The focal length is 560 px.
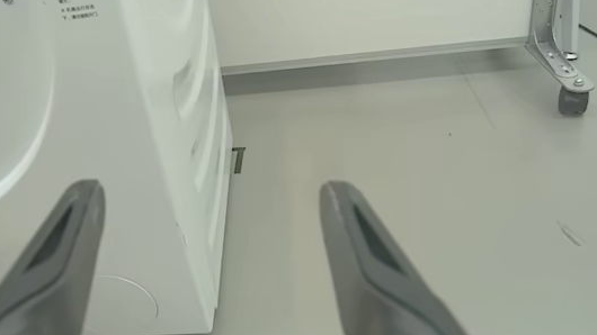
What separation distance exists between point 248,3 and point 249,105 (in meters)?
0.210

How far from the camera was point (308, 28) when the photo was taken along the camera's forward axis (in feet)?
3.403

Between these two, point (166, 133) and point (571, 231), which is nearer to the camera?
point (166, 133)

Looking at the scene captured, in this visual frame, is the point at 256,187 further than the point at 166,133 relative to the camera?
Yes

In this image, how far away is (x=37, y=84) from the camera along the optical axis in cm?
45.2

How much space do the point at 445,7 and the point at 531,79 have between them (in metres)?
0.222

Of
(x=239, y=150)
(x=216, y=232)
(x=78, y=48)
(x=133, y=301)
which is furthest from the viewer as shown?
(x=239, y=150)

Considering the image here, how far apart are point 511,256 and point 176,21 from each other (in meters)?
0.505

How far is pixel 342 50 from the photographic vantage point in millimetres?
1072

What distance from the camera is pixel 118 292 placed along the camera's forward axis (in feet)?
1.901

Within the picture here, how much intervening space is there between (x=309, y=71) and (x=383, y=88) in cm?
17.4

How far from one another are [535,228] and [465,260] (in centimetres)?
11.1

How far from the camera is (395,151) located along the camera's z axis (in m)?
0.959

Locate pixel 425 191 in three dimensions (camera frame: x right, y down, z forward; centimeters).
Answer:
(18.3, 3.5, 86.9)

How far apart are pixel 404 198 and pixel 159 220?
44.0 centimetres

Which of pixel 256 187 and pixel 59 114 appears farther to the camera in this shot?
pixel 256 187

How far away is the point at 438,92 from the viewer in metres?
1.107

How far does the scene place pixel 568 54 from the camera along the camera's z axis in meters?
1.125

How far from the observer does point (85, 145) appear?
0.473m

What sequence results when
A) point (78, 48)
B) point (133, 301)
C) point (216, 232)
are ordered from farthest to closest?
point (216, 232), point (133, 301), point (78, 48)

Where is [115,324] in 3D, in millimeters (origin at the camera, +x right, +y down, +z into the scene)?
(-211, 182, 611)

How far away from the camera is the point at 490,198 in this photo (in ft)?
2.775

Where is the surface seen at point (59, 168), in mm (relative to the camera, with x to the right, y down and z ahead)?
(-222, -1, 484)
